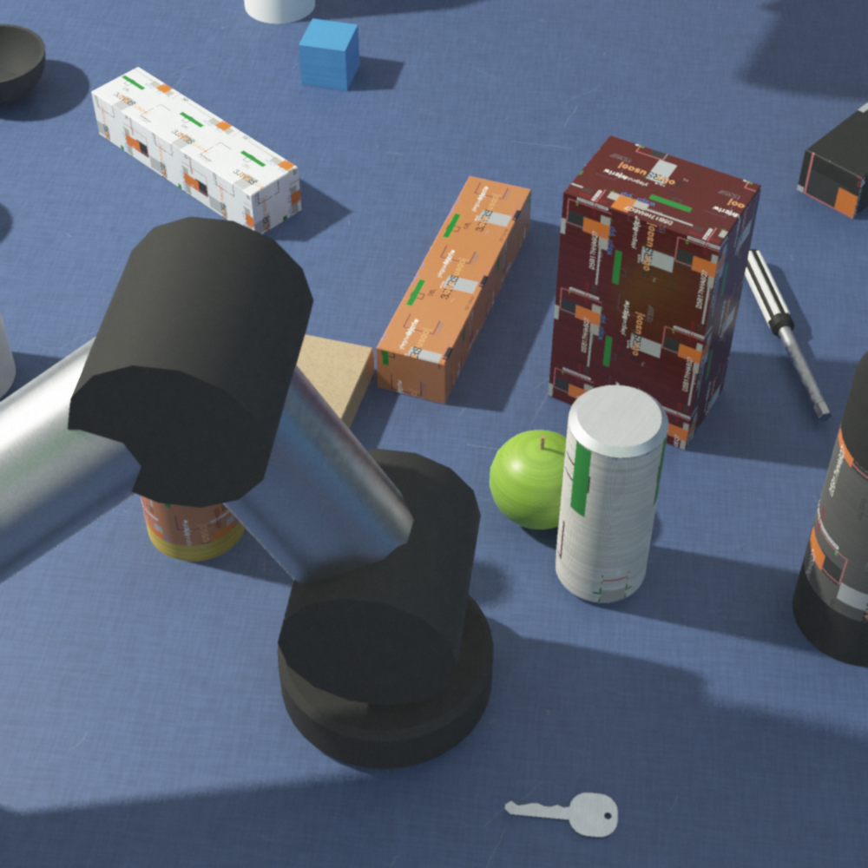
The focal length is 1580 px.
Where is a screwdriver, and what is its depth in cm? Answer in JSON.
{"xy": [783, 326], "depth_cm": 106.0}
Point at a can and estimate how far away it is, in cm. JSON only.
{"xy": [609, 491], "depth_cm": 84.2}
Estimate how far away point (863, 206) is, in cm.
115.8
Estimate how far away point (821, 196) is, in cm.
116.4
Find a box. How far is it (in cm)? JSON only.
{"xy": [197, 151], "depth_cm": 114.5}
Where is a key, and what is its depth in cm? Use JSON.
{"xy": [577, 814], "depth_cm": 82.3}
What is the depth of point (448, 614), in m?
0.77
